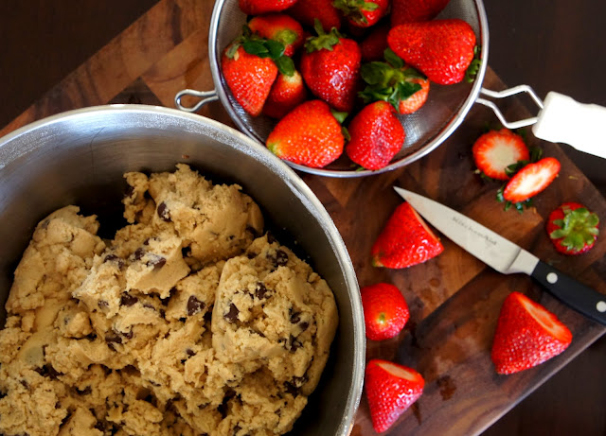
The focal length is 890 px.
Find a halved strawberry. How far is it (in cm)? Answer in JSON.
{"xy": [526, 335], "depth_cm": 47.9}
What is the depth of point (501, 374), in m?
0.50
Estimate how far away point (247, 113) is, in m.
0.48
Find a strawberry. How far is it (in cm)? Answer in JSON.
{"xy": [332, 68], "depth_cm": 46.3}
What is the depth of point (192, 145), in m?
0.44
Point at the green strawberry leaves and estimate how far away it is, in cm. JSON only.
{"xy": [388, 80], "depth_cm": 46.6}
